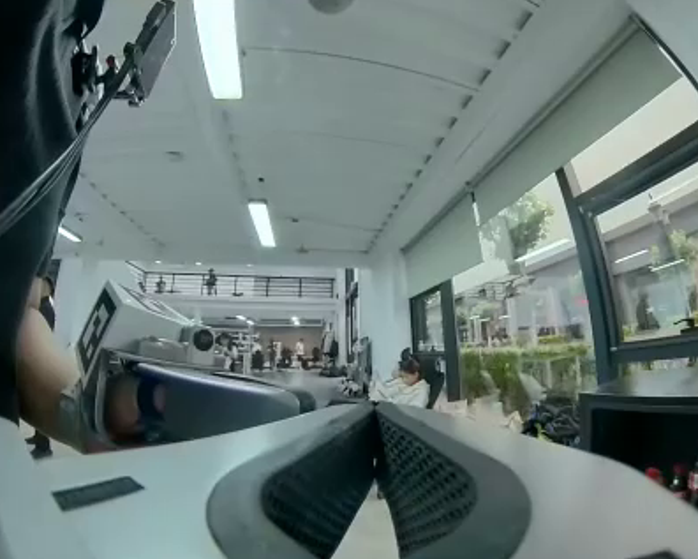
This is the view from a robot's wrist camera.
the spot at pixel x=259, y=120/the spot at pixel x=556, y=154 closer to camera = The spot at pixel x=556, y=154
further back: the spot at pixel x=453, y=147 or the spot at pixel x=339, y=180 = The spot at pixel x=339, y=180
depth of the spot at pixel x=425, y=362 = 2.45 m
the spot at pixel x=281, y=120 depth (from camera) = 1.92 m
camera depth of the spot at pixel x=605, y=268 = 1.05 m
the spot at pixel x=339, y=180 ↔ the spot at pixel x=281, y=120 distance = 0.95 m
